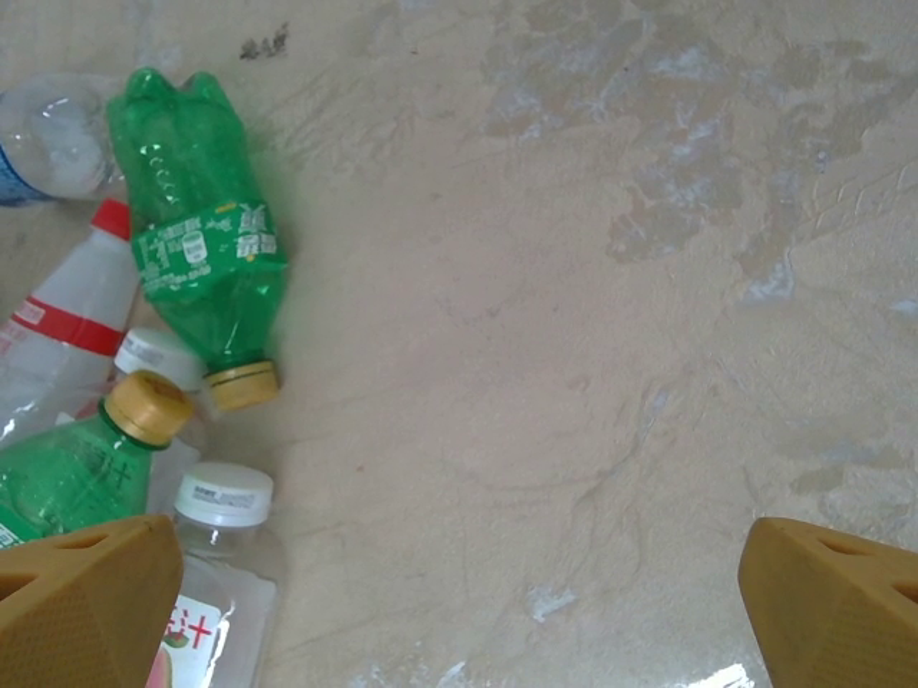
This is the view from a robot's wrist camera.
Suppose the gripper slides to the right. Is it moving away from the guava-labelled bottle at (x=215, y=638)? yes
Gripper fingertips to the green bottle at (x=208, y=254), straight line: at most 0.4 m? yes
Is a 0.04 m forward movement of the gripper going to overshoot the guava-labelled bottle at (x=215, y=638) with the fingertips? no
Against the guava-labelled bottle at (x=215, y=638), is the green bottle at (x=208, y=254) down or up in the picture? up
